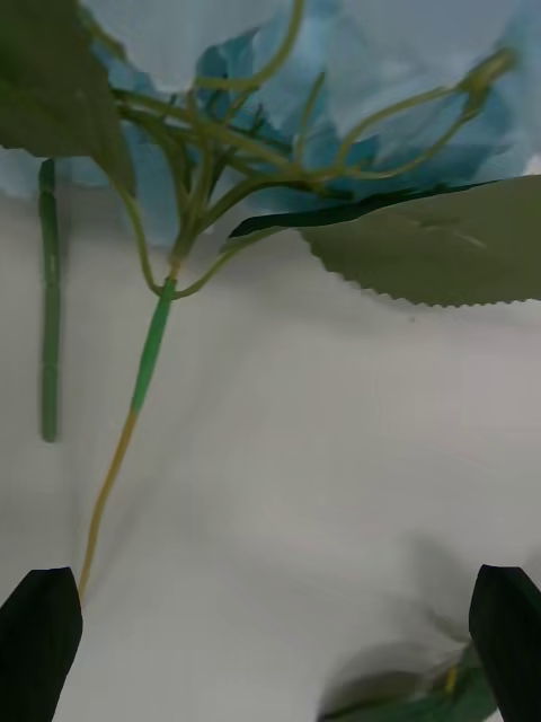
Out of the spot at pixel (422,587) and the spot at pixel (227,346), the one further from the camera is the spot at pixel (422,587).
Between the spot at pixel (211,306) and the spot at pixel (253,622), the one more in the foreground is the spot at pixel (211,306).
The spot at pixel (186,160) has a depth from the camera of 15.0cm.
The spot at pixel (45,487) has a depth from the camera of 18.9cm.
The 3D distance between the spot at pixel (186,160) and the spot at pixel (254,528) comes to 15.2cm.
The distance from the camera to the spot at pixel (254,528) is 19.8cm.
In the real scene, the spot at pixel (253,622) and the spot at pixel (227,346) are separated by 13.8cm, point to point.
